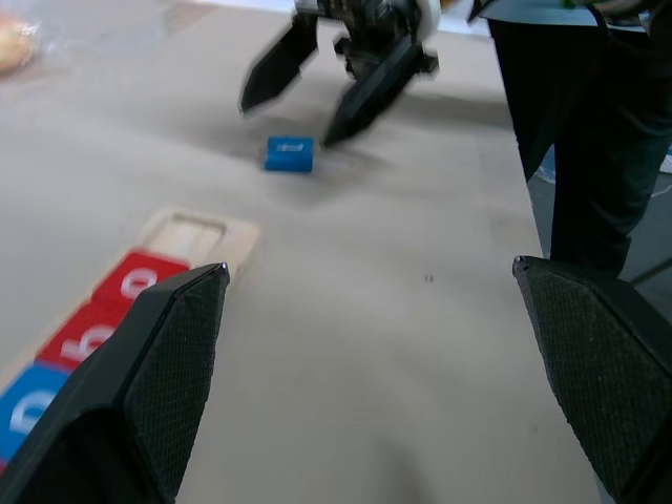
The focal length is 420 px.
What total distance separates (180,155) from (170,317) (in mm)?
233

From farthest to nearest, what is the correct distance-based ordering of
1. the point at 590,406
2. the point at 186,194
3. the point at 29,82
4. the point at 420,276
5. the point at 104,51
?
the point at 104,51
the point at 29,82
the point at 186,194
the point at 420,276
the point at 590,406

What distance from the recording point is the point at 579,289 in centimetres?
7.6

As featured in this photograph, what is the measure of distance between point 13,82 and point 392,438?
1.355ft

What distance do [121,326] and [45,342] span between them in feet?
0.440

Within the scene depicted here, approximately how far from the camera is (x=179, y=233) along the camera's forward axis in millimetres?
220

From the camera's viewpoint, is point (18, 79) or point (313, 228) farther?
point (18, 79)

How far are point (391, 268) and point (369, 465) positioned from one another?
99 millimetres

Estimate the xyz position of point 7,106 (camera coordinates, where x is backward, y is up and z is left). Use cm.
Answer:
(-31.3, 11.3, 25.5)

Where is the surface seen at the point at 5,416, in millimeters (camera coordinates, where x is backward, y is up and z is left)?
(-139, -56, 114)

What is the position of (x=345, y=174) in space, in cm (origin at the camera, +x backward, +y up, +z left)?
(-27.4, 5.2, -0.6)

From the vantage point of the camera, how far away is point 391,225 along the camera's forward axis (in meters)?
0.238

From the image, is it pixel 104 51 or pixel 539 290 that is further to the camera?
pixel 104 51

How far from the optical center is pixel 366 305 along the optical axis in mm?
192

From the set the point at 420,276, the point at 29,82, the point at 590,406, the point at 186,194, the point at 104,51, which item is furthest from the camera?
the point at 104,51

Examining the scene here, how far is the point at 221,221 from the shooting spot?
0.229 m

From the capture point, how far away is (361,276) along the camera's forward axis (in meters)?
0.206

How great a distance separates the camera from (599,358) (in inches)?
2.78

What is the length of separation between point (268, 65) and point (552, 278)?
0.767 ft

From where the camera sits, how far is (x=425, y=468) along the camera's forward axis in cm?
13.8

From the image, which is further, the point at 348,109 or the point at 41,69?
the point at 41,69

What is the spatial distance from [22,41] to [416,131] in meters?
0.347

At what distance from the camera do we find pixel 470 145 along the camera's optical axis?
0.319 m
